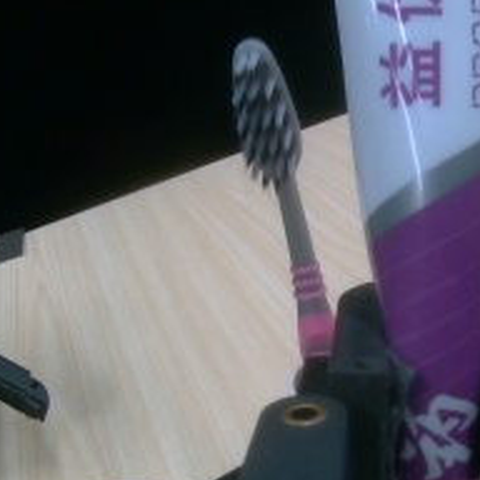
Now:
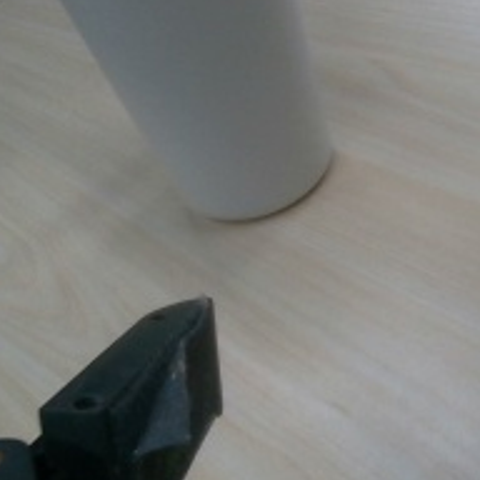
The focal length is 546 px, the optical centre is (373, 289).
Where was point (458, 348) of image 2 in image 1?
out of view
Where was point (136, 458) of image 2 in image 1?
on the gripper
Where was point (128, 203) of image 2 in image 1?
out of view
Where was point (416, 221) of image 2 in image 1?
out of view
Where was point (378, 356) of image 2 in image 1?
out of view
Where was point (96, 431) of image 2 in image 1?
on the gripper
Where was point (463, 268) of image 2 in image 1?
out of view
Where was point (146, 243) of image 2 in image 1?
out of view
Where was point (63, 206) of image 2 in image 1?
out of view
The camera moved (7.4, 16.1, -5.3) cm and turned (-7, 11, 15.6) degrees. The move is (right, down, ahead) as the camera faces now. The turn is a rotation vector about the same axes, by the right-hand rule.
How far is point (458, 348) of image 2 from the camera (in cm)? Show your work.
In image 1: out of view, so can't triangulate
Depth by eye ≈ 16.8 cm
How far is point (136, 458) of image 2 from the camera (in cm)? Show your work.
In image 1: it moves with the camera, so can't triangulate
Depth by eye ≈ 6.8 cm
